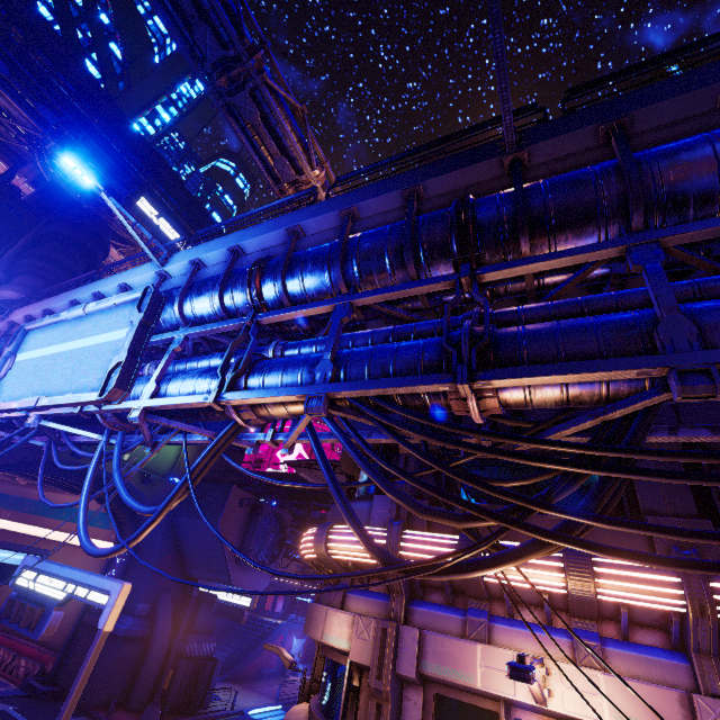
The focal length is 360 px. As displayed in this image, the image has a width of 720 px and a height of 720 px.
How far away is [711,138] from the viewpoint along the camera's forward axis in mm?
5156

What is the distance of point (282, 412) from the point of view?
752 centimetres

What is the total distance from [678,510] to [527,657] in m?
4.84

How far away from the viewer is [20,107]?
109ft

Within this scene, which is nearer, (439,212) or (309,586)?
(439,212)

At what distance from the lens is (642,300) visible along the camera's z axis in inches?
228

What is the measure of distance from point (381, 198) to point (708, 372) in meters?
6.23

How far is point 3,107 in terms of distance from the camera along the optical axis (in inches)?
1318

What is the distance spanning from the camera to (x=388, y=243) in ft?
23.6

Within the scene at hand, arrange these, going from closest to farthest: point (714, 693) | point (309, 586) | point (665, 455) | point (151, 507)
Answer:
1. point (665, 455)
2. point (714, 693)
3. point (151, 507)
4. point (309, 586)

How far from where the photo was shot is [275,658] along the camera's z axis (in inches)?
1495

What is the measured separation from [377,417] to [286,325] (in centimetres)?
440

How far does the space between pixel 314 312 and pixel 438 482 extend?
14.0ft

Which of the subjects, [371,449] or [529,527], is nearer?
[529,527]

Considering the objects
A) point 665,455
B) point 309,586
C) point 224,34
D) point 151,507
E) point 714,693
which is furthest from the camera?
point 309,586

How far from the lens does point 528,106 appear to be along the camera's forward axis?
7.47 metres

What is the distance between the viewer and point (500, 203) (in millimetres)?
6355

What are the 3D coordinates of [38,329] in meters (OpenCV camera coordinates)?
(-10.46, -1.01, 11.73)

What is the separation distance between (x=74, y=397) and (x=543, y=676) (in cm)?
1096

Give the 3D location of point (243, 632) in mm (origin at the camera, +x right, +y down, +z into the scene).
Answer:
(-12826, 30052, 39656)

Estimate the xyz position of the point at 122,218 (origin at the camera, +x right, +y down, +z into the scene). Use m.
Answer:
(-6.65, -3.94, 10.05)

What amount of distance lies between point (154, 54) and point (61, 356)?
98199 mm

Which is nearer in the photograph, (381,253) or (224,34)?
(381,253)
